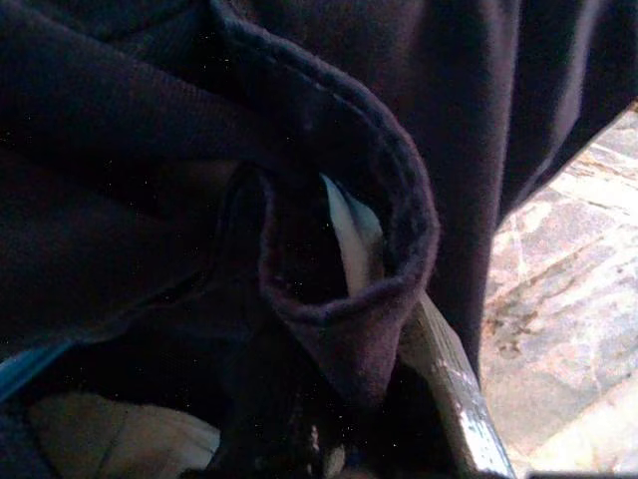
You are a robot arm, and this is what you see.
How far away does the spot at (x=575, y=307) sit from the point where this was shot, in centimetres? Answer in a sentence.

The depth at the spot at (x=575, y=307) is 103.1 centimeters.

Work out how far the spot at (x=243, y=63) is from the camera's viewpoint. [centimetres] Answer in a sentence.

The range from the camera to the spot at (x=243, y=63) is 6.2 centimeters.

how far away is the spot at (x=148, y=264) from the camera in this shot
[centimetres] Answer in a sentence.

The camera is separated from the spot at (x=148, y=264) by 6.7 centimeters.

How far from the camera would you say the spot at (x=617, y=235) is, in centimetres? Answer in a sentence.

From the look of it, the spot at (x=617, y=235) is 123.2 centimeters from the camera.

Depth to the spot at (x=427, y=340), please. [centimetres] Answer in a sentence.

The depth of the spot at (x=427, y=340) is 6.2 centimeters.

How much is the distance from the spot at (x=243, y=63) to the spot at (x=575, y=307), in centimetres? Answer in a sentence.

Measured in 3D, the distance from the spot at (x=243, y=63) to the spot at (x=575, y=307) is 119.5 centimeters.

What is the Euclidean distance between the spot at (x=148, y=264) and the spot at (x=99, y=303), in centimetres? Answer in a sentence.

The spot at (x=148, y=264) and the spot at (x=99, y=303) are 0.9 centimeters apart.

